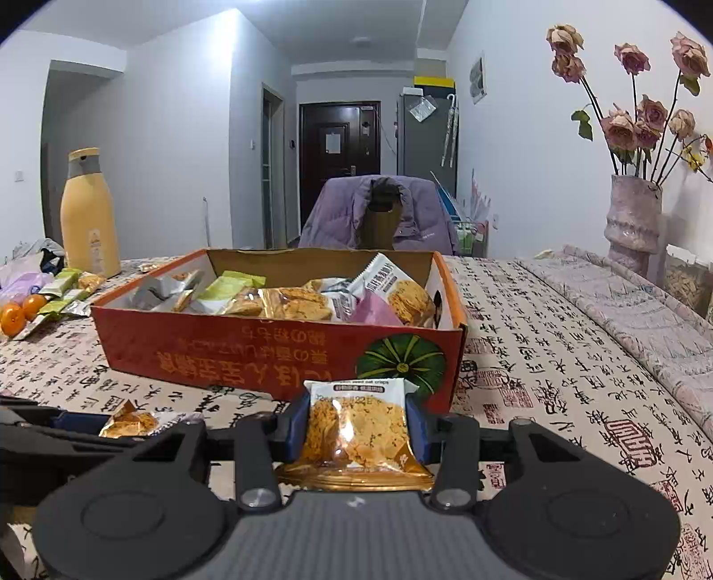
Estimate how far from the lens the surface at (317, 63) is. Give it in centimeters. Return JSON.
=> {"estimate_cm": 349.5}
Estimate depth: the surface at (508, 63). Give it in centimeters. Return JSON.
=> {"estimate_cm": 121.7}
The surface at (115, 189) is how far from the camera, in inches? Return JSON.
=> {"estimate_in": 97.8}
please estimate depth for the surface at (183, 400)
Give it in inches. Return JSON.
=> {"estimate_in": 9.2}
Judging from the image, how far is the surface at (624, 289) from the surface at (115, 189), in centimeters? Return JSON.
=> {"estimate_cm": 378.8}
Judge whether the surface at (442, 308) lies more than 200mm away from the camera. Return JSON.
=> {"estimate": true}
